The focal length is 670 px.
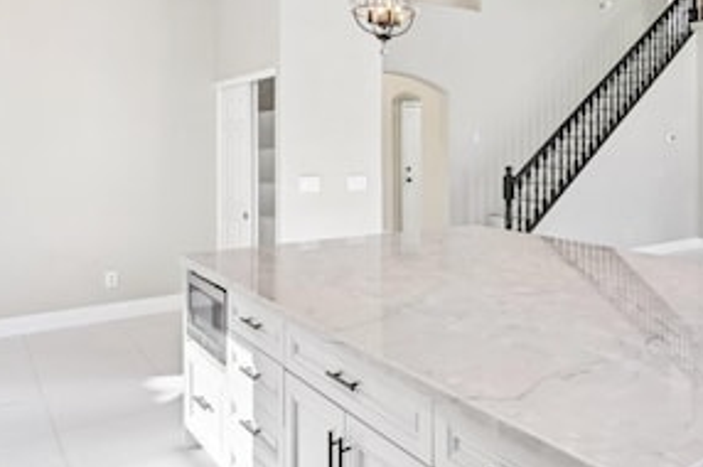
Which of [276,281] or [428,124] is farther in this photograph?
[428,124]

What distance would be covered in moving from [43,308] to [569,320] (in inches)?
207

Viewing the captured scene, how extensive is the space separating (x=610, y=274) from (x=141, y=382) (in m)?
3.28

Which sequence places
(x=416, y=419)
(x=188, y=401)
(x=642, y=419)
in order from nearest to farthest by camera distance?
(x=642, y=419) → (x=416, y=419) → (x=188, y=401)

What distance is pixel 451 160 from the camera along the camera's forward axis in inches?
294

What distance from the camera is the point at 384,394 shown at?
5.85 feet

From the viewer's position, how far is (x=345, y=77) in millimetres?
5570

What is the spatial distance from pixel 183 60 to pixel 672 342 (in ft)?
18.5

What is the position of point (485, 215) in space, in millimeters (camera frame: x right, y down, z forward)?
(1589, -216, 7783)

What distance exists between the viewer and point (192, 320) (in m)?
3.47

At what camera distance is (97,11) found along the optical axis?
6.11 meters

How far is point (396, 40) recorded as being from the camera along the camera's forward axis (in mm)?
6906

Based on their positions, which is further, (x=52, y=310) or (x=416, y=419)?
(x=52, y=310)

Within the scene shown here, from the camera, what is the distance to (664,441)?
3.64ft

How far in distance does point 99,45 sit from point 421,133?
3978 millimetres

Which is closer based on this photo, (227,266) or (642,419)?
(642,419)

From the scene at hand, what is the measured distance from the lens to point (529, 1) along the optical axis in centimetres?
779

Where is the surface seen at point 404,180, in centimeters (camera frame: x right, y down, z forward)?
(76, -73, 917)

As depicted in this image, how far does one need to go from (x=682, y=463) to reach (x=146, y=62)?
6044 millimetres

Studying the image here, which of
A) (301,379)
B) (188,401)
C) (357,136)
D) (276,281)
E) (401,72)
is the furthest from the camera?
(401,72)

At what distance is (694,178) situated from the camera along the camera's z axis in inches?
342

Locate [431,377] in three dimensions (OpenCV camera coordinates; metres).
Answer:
(0.19, 0.31, 1.54)

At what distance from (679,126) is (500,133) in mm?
2822
